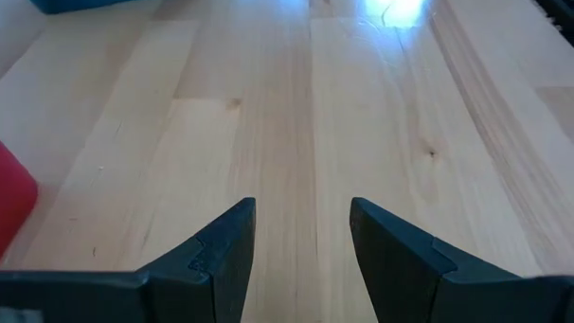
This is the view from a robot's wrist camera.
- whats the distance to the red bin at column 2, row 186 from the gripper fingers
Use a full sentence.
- From the fingertips, the distance to the red bin at column 2, row 186 comes to 5.7 in.
